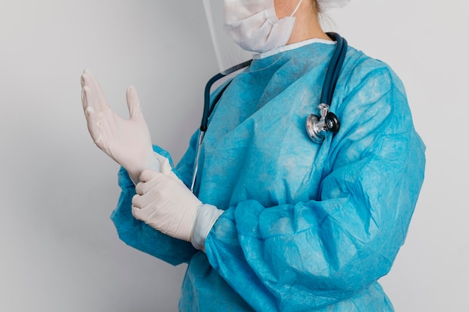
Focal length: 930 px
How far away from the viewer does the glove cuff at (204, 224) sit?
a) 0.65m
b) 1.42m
b
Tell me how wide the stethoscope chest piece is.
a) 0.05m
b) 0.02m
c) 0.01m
a
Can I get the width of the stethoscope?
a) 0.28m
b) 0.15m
b
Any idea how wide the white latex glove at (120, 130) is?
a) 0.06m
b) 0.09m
b
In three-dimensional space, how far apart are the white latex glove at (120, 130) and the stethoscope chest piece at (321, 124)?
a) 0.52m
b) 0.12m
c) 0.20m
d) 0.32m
d
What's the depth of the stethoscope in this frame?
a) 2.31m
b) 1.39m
b
